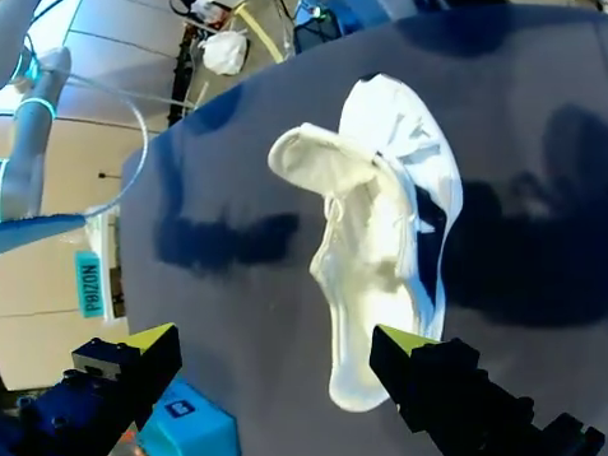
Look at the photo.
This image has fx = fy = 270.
Find the depth of the spot at pixel <184, 69>. No need to be exact.
=> Approximately 194cm.
Find the depth of the spot at pixel <393, 145>. No need to be exact.
=> Approximately 18cm.
Find the depth of the spot at pixel <176, 7>. No need to be exact.
=> Approximately 165cm.
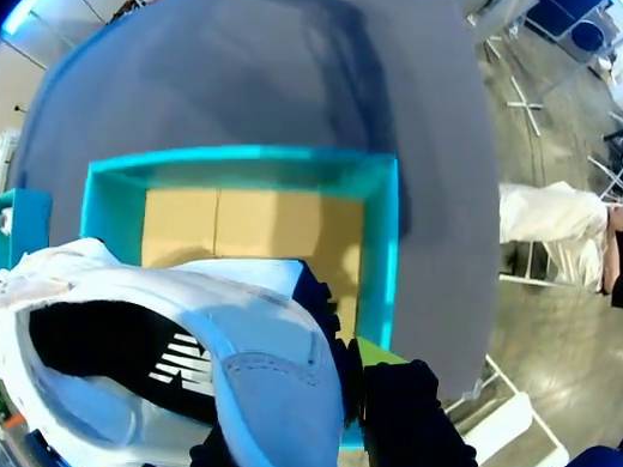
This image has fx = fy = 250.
Find the depth of the box seen at <240, 170>. No need to be exact.
=> Approximately 26cm.
Find the depth of the spot at pixel <235, 46>. No need to be exact.
=> Approximately 38cm.
Find the depth of the spot at pixel <277, 253>. No need to be exact.
=> Approximately 35cm.
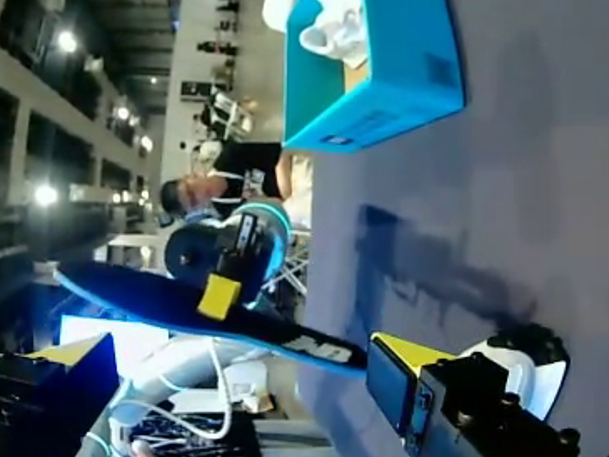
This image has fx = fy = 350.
Find the depth of the small dark label seen at <442, 70>. No need to be exact.
=> Approximately 38cm.
Find the depth of the spot at pixel <0, 142>. No need to be exact.
=> Approximately 407cm.
Find the depth of the blue shoebox seen at <379, 95>. No need to be exact.
=> Approximately 38cm.
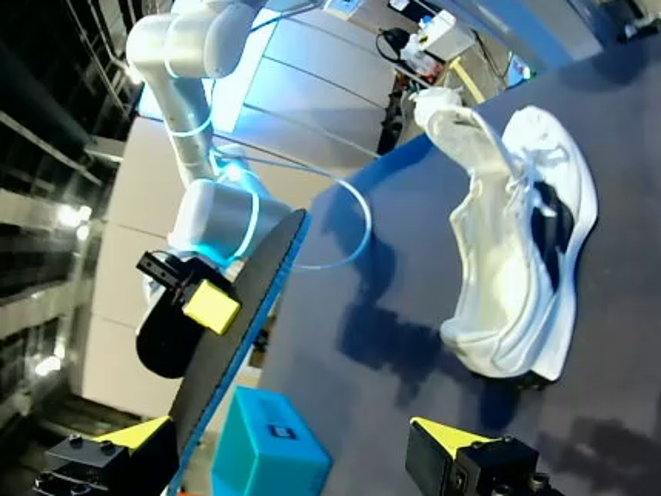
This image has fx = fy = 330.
Find the depth of the insole seen at <244, 331>. No need to be exact.
=> Approximately 15cm.
Find the depth of the spot at pixel <299, 262>. No need to be exact.
=> Approximately 111cm.
Find the depth of the spot at pixel <569, 279>. No need to be exact.
=> Approximately 24cm.
